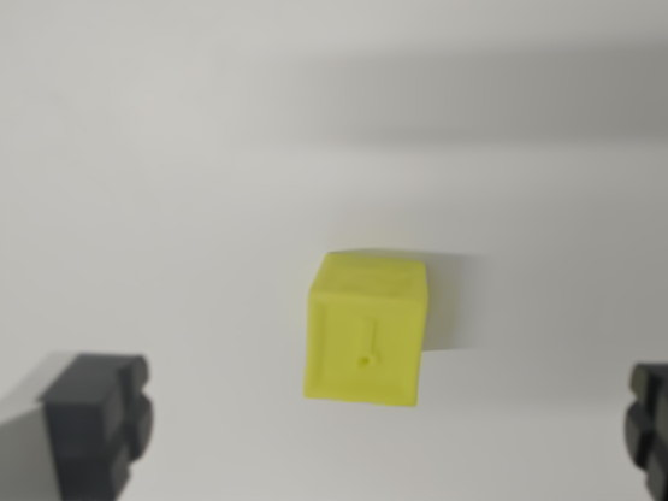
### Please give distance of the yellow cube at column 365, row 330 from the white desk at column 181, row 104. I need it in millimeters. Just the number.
144

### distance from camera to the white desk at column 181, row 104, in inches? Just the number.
12.0

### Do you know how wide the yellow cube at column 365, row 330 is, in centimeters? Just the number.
5.4

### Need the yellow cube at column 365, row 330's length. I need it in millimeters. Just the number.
76

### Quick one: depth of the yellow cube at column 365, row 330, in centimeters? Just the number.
27.9

